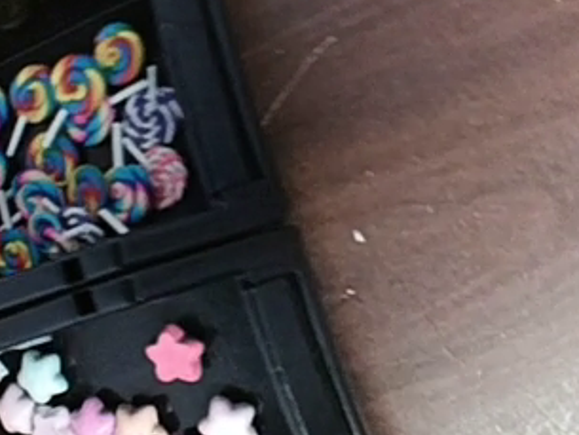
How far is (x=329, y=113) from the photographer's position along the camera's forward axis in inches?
9.56

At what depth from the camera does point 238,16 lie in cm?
24.9

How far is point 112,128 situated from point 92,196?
0.028 m

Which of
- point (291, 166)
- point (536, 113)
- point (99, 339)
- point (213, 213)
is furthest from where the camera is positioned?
point (99, 339)

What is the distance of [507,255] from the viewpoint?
0.755 ft

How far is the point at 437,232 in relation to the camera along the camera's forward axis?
9.28 inches

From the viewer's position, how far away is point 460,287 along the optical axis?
0.770ft

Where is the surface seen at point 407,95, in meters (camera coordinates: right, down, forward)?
(0.044, -0.046, 0.236)

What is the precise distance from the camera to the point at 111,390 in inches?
10.62

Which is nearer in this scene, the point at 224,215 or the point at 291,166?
the point at 224,215

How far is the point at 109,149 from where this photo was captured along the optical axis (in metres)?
0.261

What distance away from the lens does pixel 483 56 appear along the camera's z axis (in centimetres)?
22.9

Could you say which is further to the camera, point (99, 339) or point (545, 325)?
point (99, 339)

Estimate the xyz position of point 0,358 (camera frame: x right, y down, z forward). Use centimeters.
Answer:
(-13.6, 6.7, 27.8)

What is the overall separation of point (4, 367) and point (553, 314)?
0.791 feet

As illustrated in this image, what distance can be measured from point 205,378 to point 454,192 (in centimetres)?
12.5

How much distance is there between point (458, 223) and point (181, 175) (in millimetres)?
108

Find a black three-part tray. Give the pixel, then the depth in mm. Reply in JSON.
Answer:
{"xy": [266, 226], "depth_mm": 209}
